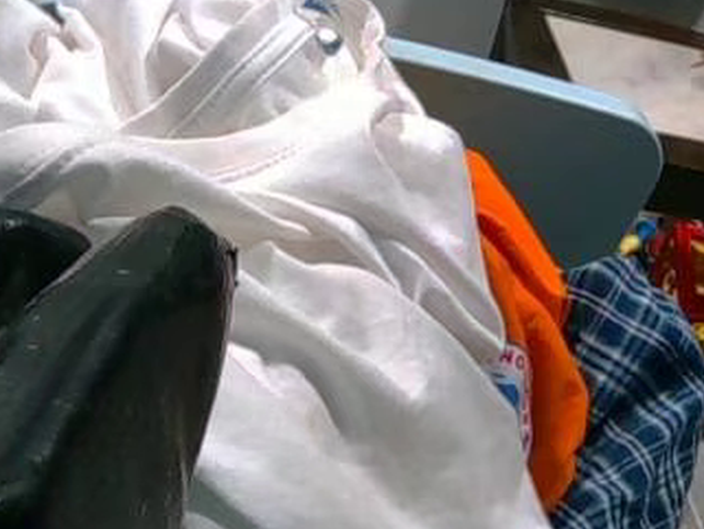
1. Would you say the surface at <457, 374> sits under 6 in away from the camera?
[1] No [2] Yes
[1] No
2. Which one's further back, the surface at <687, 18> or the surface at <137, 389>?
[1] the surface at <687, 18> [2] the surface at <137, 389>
[1] the surface at <687, 18>
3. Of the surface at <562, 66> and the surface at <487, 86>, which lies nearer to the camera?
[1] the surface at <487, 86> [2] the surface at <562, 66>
[1] the surface at <487, 86>
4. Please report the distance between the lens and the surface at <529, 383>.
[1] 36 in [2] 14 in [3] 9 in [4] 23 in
[2] 14 in
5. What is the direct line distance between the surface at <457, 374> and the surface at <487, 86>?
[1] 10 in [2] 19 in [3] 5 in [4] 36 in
[1] 10 in
